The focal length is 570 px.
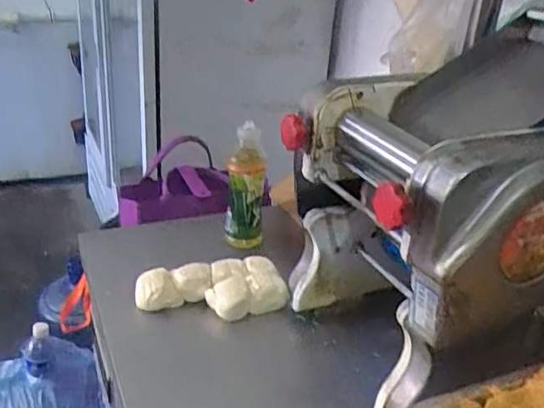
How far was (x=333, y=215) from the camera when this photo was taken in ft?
2.656

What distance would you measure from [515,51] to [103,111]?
1808 mm

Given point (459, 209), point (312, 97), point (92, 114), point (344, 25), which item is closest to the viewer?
point (459, 209)

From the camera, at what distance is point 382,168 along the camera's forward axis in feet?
2.429

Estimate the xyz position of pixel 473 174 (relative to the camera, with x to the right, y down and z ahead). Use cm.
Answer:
(18.2, -2.7, 53.5)

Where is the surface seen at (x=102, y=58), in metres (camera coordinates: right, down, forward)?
(-0.580, -0.497, 1.928)

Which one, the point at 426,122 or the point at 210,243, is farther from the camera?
the point at 210,243

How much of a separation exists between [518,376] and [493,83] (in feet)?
1.324

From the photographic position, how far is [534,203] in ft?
1.823

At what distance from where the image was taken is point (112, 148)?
2453 mm

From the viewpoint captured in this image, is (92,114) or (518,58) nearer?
(518,58)

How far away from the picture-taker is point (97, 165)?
2.450 m

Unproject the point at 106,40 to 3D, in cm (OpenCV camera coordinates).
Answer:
(-52.4, -51.5, 178.7)

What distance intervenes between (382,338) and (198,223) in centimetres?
43.4

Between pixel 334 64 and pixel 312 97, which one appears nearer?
pixel 312 97

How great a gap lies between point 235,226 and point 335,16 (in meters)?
0.912

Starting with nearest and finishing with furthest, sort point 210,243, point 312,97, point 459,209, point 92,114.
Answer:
1. point 459,209
2. point 312,97
3. point 210,243
4. point 92,114

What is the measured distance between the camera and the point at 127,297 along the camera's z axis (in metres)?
0.894

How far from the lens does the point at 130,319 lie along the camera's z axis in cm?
89.1

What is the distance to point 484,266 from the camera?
0.565m

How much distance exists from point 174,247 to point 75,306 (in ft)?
1.864

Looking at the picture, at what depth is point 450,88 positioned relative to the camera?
2.503 ft

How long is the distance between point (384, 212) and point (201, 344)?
0.436 m
